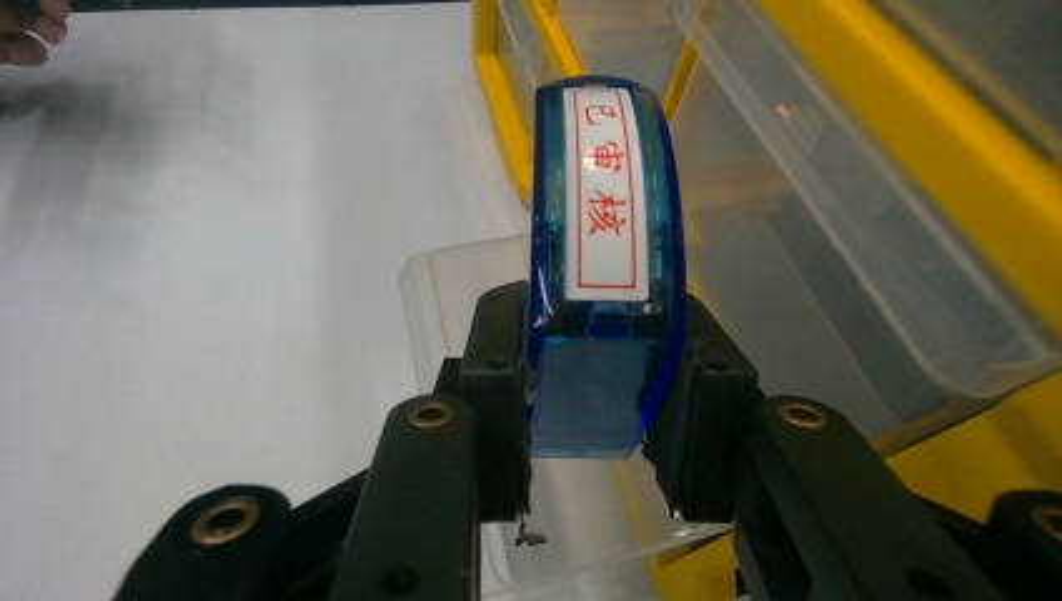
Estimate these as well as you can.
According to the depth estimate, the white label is 3 in from the camera.
